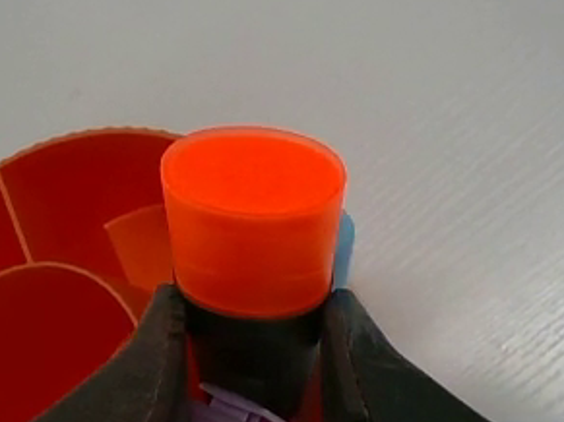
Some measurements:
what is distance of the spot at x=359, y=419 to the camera 86 millimeters
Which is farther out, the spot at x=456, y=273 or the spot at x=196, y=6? the spot at x=196, y=6
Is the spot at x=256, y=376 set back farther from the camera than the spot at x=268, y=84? nope
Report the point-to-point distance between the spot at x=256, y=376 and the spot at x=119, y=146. 102 millimeters
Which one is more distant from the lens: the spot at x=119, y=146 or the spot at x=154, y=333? the spot at x=119, y=146
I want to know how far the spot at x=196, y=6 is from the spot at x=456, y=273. 162 millimeters
